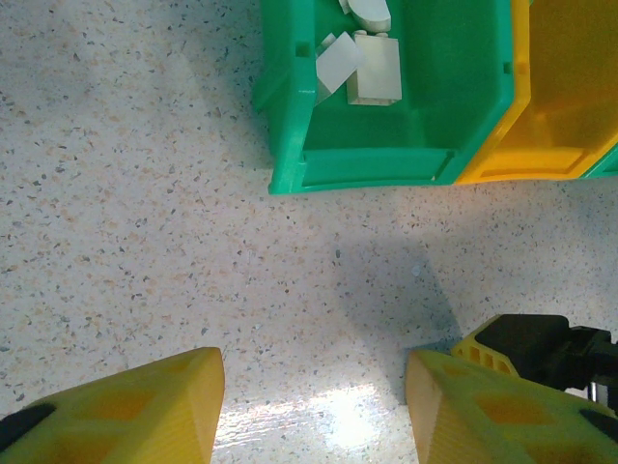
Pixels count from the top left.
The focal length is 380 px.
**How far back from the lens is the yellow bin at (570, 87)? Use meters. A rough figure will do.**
0.28 m

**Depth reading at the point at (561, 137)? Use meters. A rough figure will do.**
0.28 m

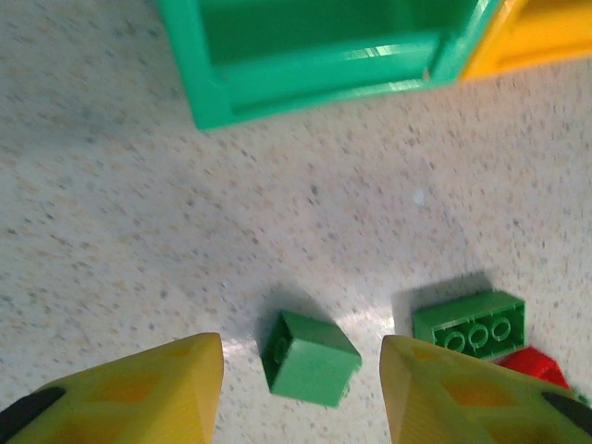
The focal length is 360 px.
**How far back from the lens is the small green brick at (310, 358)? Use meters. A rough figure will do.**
0.18 m

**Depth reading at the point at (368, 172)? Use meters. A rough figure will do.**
0.20 m

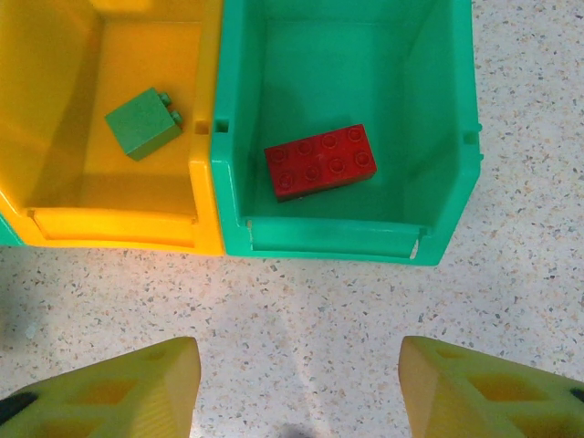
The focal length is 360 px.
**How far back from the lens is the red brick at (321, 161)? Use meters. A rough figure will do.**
0.22 m

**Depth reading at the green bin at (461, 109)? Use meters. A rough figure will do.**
0.16 m

